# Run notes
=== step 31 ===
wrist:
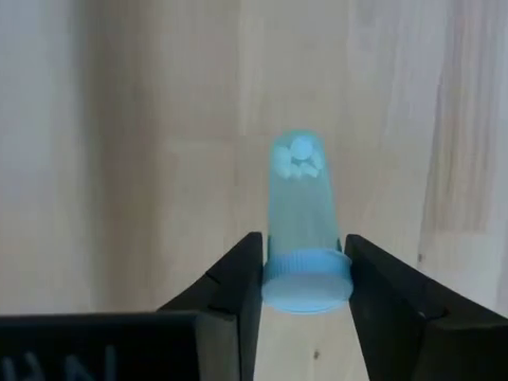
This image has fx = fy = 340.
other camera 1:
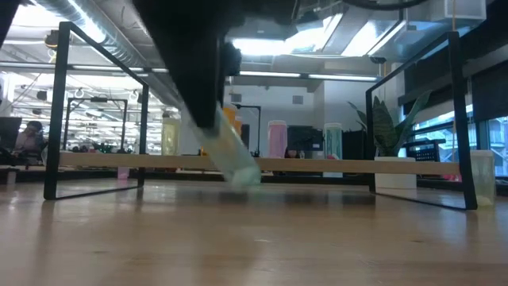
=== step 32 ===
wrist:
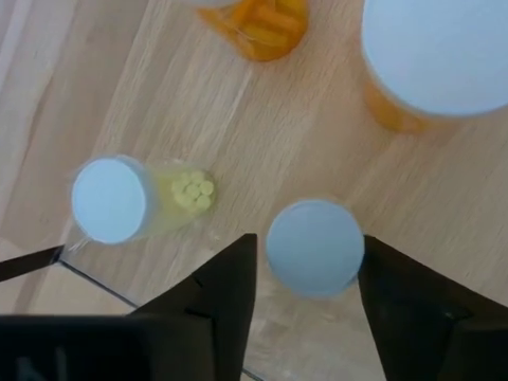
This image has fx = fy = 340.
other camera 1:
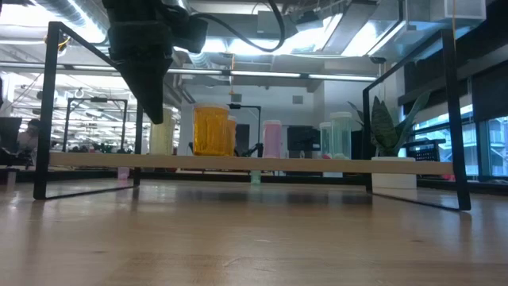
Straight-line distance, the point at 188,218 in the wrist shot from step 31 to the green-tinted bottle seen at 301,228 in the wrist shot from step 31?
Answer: 0.084 m
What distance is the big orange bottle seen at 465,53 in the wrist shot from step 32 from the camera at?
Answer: 0.074 m
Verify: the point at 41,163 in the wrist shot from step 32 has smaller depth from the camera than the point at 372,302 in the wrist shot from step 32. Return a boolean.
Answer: False
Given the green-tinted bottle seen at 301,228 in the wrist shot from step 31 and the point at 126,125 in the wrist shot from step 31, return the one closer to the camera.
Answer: The green-tinted bottle seen at 301,228 in the wrist shot from step 31
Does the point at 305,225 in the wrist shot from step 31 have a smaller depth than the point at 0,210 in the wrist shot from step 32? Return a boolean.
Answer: True
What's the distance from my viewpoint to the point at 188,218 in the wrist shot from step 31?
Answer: 0.171 m
